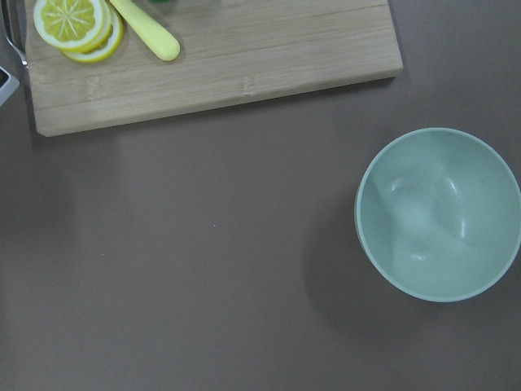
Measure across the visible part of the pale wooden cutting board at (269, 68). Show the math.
Real size ~ 32.6 cm
Edges: (28, 68), (401, 68)
Size in the image = 401 - 28 = 373 px
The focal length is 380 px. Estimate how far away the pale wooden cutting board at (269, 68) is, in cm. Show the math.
Distance from the camera = focal length * real size / size in the image = 380 * 32.6 / 373 = 33.2 cm
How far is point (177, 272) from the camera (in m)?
0.330
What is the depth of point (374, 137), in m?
0.352
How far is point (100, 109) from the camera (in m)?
0.321
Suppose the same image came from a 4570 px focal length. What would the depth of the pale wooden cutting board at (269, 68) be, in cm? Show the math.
Distance from the camera = focal length * real size / size in the image = 4570 * 32.6 / 373 = 399.4 cm
